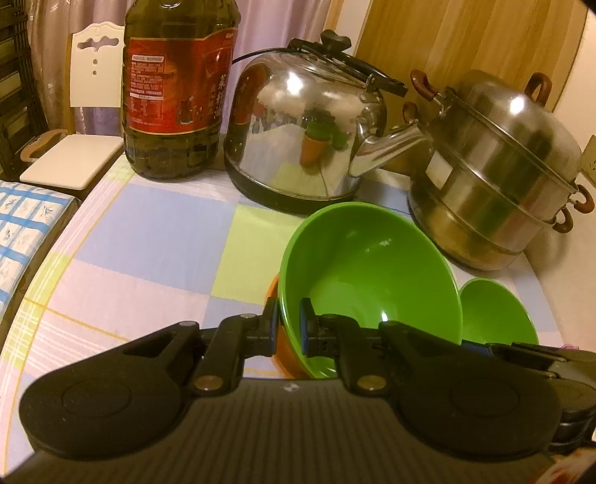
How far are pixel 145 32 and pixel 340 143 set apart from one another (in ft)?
0.92

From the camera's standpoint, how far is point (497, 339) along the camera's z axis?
27.0 centimetres

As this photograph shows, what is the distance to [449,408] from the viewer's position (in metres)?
0.04

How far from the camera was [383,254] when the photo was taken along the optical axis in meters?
0.23

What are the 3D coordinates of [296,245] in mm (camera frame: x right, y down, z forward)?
(3, 6, 175)

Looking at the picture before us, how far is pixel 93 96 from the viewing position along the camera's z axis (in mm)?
914

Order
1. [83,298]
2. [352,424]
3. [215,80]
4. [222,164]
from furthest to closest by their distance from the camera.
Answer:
[222,164] > [215,80] > [83,298] > [352,424]

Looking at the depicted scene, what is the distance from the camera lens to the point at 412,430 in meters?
0.04

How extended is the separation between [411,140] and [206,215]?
0.894 ft

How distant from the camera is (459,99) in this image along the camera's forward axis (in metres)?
0.30

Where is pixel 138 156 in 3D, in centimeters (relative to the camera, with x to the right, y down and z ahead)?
(-22.3, -11.6, 35.1)

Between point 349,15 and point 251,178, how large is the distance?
510 mm

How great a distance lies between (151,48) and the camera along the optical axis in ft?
0.78

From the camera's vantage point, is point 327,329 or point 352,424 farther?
point 327,329

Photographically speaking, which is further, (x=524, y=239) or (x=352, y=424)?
(x=524, y=239)

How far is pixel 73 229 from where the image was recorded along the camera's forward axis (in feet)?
0.93

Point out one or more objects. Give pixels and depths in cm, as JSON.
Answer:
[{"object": "table", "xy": [149, 230], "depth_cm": 31.6}, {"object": "kettle", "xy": [298, 130], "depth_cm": 32.6}]

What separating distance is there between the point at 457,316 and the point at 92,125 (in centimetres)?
189.3
